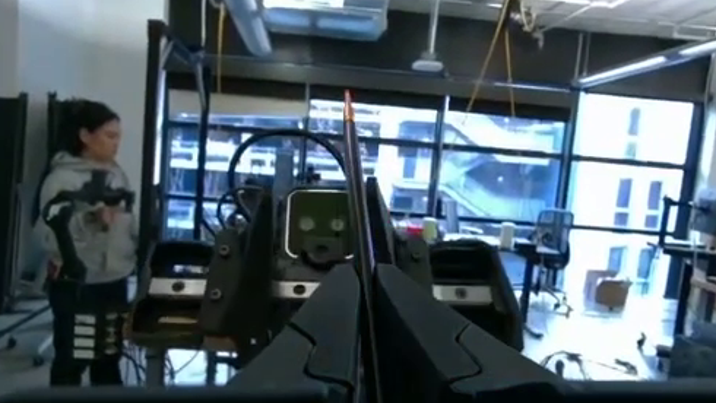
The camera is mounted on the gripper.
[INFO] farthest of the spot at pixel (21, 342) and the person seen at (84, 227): spot at pixel (21, 342)
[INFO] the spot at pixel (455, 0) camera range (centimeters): 455.9
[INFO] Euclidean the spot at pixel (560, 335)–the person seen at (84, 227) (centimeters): 427.4
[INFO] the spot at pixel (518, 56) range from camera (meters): 4.945
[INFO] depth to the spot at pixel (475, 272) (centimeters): 26.0
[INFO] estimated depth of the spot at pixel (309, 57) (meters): 4.805
